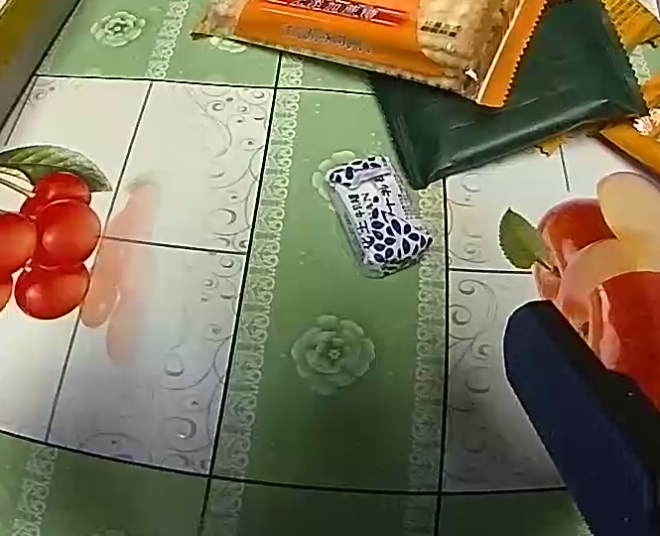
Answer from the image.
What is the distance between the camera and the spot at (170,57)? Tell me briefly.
The distance from the camera to the spot at (170,57) is 219 millimeters.

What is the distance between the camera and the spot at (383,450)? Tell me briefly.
The distance from the camera to the spot at (383,450) is 162 millimeters.

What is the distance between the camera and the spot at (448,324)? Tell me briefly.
The distance from the camera to the spot at (448,324) is 179 millimeters.

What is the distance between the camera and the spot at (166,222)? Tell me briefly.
The distance from the camera to the spot at (166,222) is 188 millimeters.

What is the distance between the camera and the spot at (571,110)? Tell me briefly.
The distance from the camera to the spot at (571,110) is 189 millimeters.

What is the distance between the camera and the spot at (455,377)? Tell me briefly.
The distance from the camera to the spot at (455,377) is 172 millimeters.

